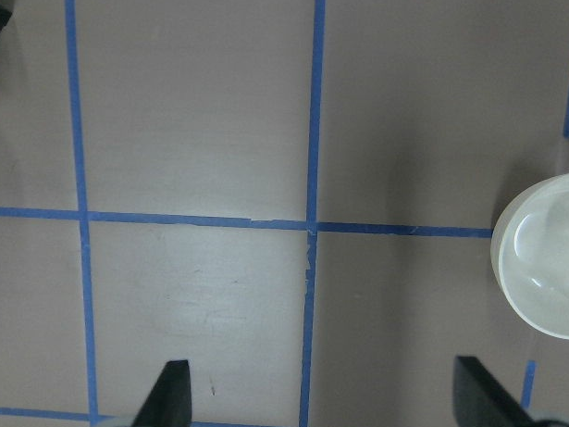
the spot at (141, 103) distance from viewpoint: 430 millimeters
distance camera to the spot at (426, 210): 435 millimeters
sensor-to-spot at (106, 330) distance: 476 millimeters
line length the spot at (330, 346) to the spot at (141, 103): 323 millimeters
